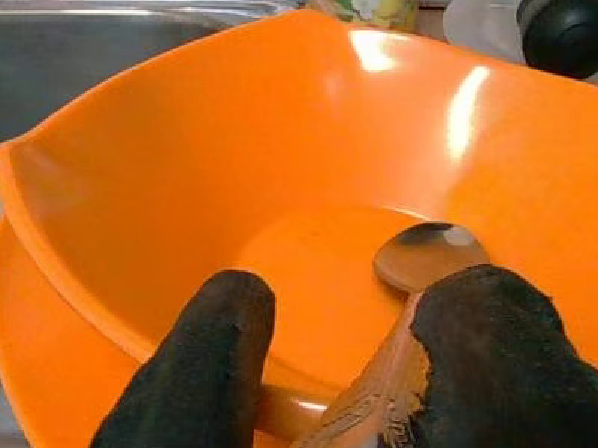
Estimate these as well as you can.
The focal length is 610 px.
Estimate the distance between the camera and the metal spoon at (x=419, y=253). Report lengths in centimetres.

20.1

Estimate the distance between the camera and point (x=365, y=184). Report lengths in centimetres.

23.0

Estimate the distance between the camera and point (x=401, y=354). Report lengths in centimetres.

9.4

